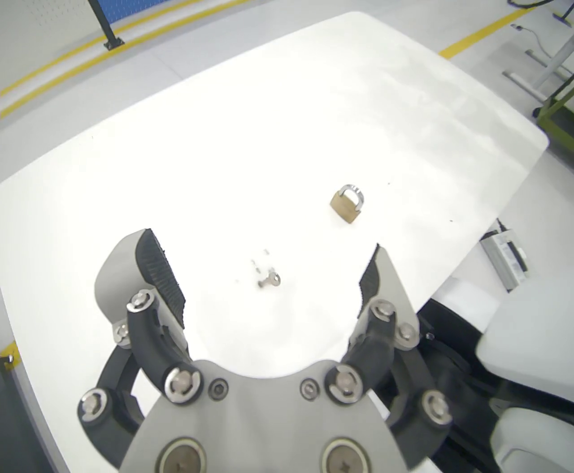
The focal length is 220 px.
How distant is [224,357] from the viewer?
262 millimetres

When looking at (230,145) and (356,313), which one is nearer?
(356,313)

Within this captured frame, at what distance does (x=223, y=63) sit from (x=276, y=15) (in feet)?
6.036

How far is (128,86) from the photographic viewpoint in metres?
1.305

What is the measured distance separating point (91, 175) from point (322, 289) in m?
0.421

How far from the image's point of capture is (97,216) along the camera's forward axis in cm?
32.9

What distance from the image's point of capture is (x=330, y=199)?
13.42 inches

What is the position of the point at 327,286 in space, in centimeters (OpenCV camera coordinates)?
(7.7, 6.5, 29.3)

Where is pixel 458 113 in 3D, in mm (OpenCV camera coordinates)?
(390, -264, 419)

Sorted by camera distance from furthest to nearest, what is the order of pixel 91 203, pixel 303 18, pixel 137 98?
pixel 303 18, pixel 137 98, pixel 91 203

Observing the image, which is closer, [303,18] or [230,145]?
[230,145]

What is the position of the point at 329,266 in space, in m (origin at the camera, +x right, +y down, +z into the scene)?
(0.082, 0.038, 0.303)

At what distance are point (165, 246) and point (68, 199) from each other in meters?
0.196

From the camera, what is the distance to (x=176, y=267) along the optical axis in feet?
0.989

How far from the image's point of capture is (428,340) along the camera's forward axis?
1.998 ft

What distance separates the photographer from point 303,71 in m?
0.452

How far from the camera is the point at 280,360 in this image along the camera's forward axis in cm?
26.3

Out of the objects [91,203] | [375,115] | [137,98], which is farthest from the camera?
[137,98]

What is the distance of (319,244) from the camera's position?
0.314 metres

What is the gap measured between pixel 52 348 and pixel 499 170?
2.540ft

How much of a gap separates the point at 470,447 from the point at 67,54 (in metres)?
2.777
